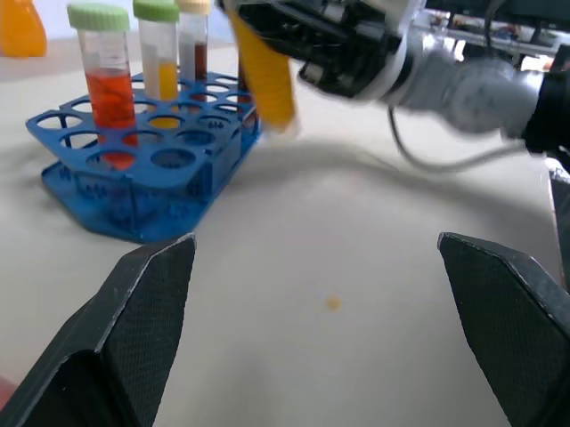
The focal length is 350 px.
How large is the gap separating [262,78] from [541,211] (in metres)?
0.28

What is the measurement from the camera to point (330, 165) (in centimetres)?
33.9

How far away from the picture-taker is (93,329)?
0.06 meters

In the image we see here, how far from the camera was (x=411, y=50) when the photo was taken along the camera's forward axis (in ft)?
0.83

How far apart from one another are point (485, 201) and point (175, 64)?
30.1 cm

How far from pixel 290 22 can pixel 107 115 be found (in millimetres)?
144

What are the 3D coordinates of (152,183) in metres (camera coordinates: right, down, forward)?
(-0.075, -0.017, 0.199)

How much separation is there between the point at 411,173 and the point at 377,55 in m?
0.16

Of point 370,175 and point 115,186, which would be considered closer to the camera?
point 115,186

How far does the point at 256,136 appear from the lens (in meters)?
0.36

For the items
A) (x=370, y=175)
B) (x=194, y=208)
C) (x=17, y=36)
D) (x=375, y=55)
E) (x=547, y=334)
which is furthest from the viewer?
(x=17, y=36)

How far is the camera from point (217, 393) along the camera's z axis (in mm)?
149

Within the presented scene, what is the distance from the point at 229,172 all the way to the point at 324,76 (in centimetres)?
11.2

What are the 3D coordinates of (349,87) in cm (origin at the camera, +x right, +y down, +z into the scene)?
(4.2, -8.3, 23.1)

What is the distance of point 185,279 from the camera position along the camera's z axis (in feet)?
0.30

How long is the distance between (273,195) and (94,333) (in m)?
0.23

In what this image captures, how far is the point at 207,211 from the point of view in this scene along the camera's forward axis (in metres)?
0.26

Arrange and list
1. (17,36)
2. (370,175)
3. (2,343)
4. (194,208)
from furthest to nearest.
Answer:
(17,36)
(370,175)
(194,208)
(2,343)

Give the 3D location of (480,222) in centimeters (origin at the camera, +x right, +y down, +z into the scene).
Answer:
(16.0, 0.8, 28.7)

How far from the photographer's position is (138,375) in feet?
0.21

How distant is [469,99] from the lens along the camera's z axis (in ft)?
0.90

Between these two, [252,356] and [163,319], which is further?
[252,356]

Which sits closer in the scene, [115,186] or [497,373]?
[497,373]
